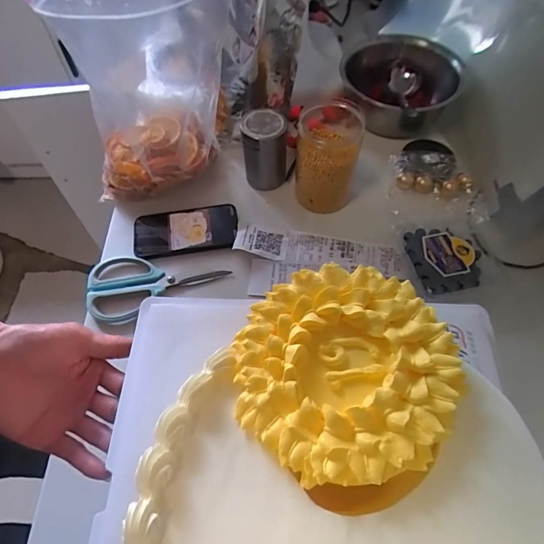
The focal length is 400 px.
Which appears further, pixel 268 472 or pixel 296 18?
pixel 296 18

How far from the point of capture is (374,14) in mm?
912

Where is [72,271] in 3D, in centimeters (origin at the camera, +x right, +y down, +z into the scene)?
(-75.2, -0.3, 149.5)

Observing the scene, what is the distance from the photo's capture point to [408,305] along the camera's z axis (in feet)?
0.817

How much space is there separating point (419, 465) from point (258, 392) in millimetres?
92

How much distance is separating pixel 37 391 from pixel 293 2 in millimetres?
547

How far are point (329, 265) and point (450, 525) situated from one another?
15.7 cm

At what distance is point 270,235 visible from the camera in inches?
22.33

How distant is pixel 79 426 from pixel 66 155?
0.811 meters

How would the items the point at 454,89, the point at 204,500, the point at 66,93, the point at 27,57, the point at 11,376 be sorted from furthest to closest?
1. the point at 27,57
2. the point at 66,93
3. the point at 454,89
4. the point at 11,376
5. the point at 204,500

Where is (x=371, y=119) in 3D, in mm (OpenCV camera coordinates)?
(164, -251, 654)

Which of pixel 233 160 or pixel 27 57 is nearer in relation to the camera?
pixel 233 160

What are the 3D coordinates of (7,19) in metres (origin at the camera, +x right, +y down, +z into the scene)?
(-0.774, -0.738, 1.159)

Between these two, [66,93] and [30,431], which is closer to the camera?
[30,431]

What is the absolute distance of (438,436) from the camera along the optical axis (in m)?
0.207

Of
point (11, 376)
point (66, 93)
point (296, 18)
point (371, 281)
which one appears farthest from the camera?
point (66, 93)

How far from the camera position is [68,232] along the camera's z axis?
1.836m

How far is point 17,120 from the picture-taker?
92.0cm

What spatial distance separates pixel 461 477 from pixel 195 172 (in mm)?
502

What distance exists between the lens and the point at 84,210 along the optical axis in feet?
3.672

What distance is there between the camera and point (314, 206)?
0.586 metres

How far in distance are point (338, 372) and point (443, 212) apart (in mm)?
425

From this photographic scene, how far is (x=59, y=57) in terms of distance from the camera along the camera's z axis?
120.8cm
